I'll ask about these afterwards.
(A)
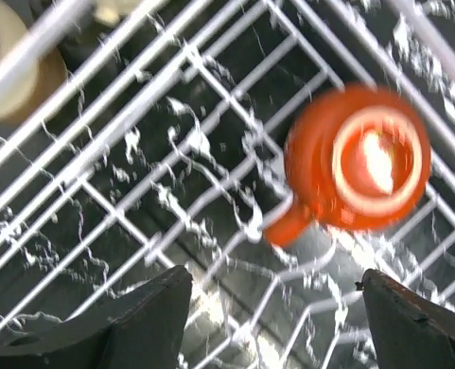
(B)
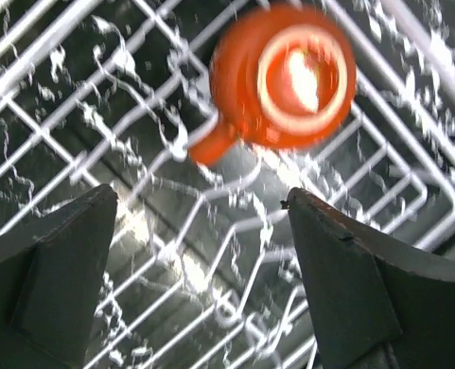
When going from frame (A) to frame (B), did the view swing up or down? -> Down
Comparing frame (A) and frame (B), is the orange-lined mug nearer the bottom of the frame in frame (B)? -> No
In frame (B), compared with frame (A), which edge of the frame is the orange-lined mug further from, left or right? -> Right
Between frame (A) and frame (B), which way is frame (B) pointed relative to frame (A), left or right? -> Right
